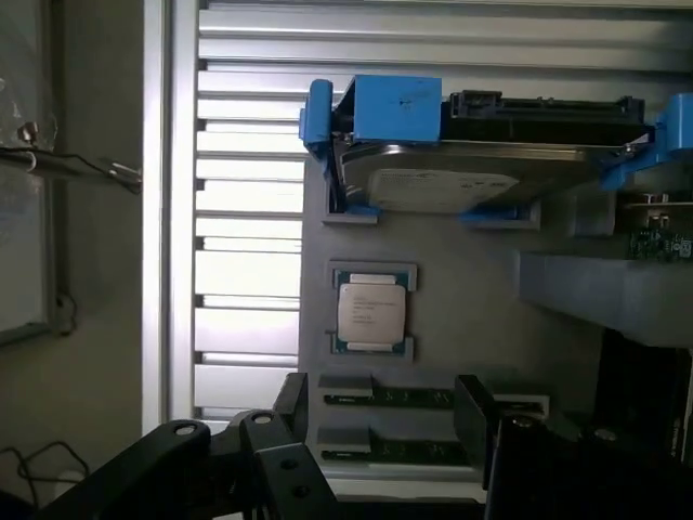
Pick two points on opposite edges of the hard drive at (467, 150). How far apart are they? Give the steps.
True size ~ 10.1 cm
Endpoints: (338, 167), (646, 128)
Apparent size = sqrt((646 - 338)**2 + (167 - 128)**2) = 310 px
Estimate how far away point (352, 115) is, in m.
0.13
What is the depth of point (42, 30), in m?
1.02
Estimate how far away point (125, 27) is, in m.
1.08
